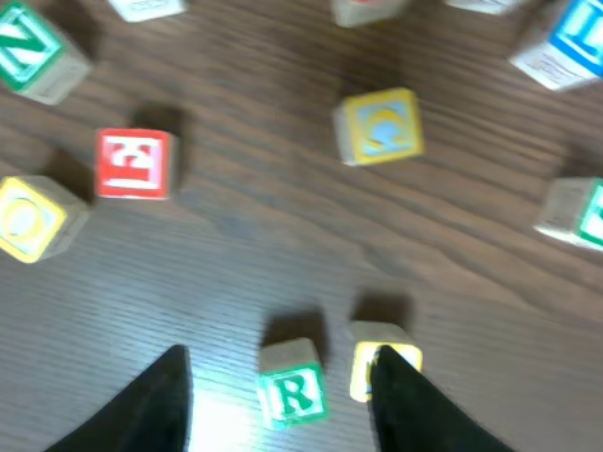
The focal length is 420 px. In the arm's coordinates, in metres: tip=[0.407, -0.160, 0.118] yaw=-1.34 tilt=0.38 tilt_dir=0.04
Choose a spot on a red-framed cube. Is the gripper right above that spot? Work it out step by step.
Red-framed cube: at (136, 151)
Going straight down, the gripper lands at: (256, 267)
Gap right in the image ~ -0.053 m
Gap up in the image ~ 0.057 m
Image right, in the arm's axes = (cos(yaw), sin(yaw)) = (cos(-1.34), sin(-1.34)) = (0.229, -0.973)
Image up, in the arm's axes = (-sin(yaw), cos(yaw)) = (0.973, 0.229)
Move = gap right * image right + gap up * image up = -0.053 * (0.229, -0.973) + 0.057 * (0.973, 0.229) = (0.043, 0.065) m
Goal = tip + move = (0.407, -0.160) + (0.043, 0.065) = (0.450, -0.095) m
Length of the move = sqrt(0.043**2 + 0.065**2) = 0.078 m
Lined up (within 0.02 m)? 0.078 >= 0.02, so no
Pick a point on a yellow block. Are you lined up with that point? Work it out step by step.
Yellow block: at (22, 220)
Going straight down, the gripper lands at: (256, 267)
Gap right in the image ~ -0.105 m
Gap up in the image ~ 0.027 m
Image right, in the arm's axes = (cos(yaw), sin(yaw)) = (cos(-1.34), sin(-1.34)) = (0.229, -0.973)
Image up, in the arm's axes = (-sin(yaw), cos(yaw)) = (0.973, 0.229)
Move = gap right * image right + gap up * image up = -0.105 * (0.229, -0.973) + 0.027 * (0.973, 0.229) = (0.002, 0.108) m
Goal = tip + move = (0.407, -0.160) + (0.002, 0.108) = (0.409, -0.052) m
Length of the move = sqrt(0.002**2 + 0.108**2) = 0.108 m
Lined up (within 0.02 m)? 0.108 >= 0.02, so no
